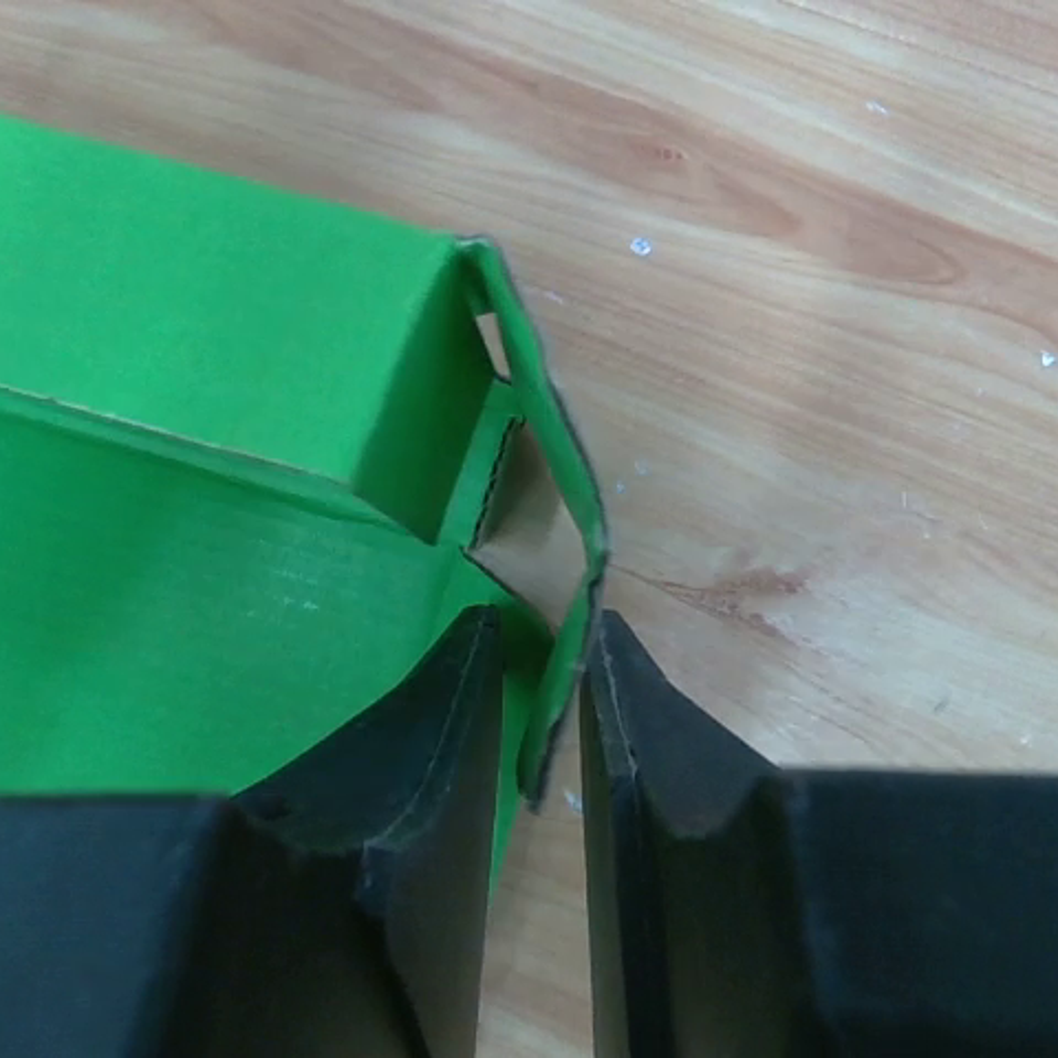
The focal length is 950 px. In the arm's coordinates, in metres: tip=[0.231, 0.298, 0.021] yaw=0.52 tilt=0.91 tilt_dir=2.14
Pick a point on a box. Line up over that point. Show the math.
Box: at (42, 549)
Spot straight below the gripper: (504, 633)
Offset right in the image ≈ -0.078 m
Offset up in the image ≈ 0.013 m
Image right, in the arm's axes = (cos(yaw), sin(yaw)) = (cos(0.52), sin(0.52)) = (0.868, 0.497)
Image up, in the arm's axes = (-sin(yaw), cos(yaw)) = (-0.497, 0.868)
Move = offset right × image right + offset up × image up = -0.078 × (0.868, 0.497) + 0.013 × (-0.497, 0.868) = (-0.074, -0.027) m
New position = tip + move = (0.231, 0.298) + (-0.074, -0.027) = (0.157, 0.271) m
Length of the move = √((-0.074)² + (-0.027)²) = 0.079 m
Lined up to begin with (within 0.02 m)? 0.079 ≥ 0.02, so no
